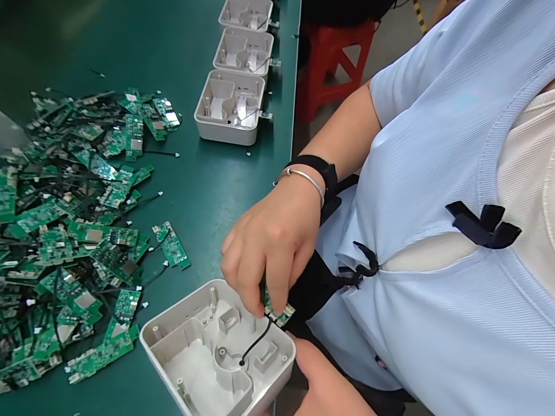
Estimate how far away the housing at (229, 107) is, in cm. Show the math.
Edges: (234, 71), (223, 142)
Physical size ≈ 12.5 cm
Apparent size = √((234 − 223)² + (142 − 71)²) = 72 px
Focal length ≈ 240 px
Depth = focal length × physical size ÷ apparent size = 240 × 12.5 ÷ 72 = 41.7 cm
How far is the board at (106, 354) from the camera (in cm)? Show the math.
Edges: (68, 375), (138, 332)
Physical size ≈ 9.0 cm
Apparent size = √((138 − 68)² + (375 − 332)²) = 82 px
Depth = focal length × physical size ÷ apparent size = 240 × 9.0 ÷ 82 = 26.3 cm
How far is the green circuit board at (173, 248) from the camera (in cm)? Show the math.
Edges: (160, 224), (182, 269)
Physical size ≈ 6.7 cm
Apparent size = √((182 − 160)² + (269 − 224)²) = 50 px
Depth = focal length × physical size ÷ apparent size = 240 × 6.7 ÷ 50 = 32.2 cm
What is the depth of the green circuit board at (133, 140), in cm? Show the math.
Edges: (133, 114), (135, 160)
Physical size ≈ 7.2 cm
Apparent size = √((135 − 133)² + (160 − 114)²) = 46 px
Depth = focal length × physical size ÷ apparent size = 240 × 7.2 ÷ 46 = 37.6 cm
